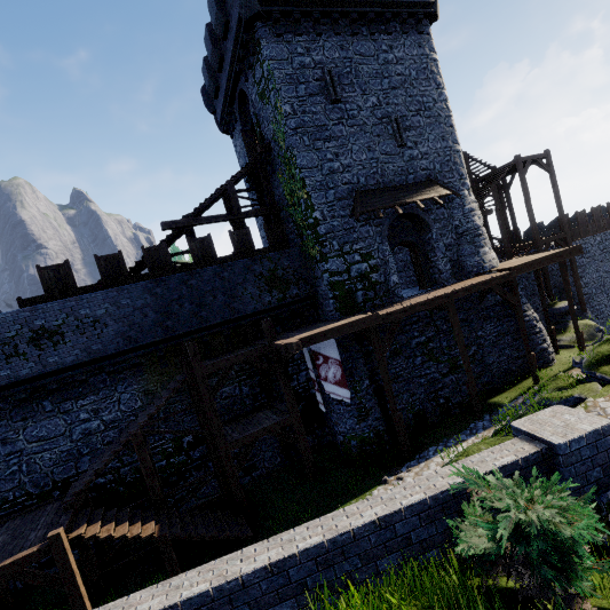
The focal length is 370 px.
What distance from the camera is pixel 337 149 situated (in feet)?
58.1

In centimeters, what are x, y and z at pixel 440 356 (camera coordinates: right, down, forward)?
(679, 259, 1791)

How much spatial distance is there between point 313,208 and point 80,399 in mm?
12771

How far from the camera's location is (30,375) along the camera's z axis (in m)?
14.2

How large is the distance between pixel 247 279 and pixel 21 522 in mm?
11979

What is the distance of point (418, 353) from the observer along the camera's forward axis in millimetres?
17523

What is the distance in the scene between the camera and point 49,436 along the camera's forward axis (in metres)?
14.7

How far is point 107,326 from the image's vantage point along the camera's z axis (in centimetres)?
1536

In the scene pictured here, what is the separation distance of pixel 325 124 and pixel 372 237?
574cm

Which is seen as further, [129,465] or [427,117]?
[427,117]

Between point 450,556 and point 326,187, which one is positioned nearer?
point 450,556

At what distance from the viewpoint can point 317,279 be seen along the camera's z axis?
18422 mm

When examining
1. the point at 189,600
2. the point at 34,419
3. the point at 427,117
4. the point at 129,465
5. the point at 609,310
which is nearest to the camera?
the point at 189,600

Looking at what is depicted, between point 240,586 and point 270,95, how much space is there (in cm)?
1861

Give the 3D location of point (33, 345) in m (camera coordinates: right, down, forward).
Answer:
(-10.25, 1.54, 14.36)

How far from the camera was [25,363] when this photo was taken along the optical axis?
14.2 m

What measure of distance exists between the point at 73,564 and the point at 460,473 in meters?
11.4

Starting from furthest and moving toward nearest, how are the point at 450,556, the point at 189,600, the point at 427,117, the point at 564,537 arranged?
the point at 427,117 > the point at 189,600 > the point at 450,556 > the point at 564,537

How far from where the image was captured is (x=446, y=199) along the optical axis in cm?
1960

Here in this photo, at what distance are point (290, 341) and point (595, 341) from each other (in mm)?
21227

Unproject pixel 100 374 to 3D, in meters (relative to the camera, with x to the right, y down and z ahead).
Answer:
(-8.46, 2.92, 15.53)

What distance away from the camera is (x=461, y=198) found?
19807 mm

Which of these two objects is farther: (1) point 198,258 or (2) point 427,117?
(2) point 427,117
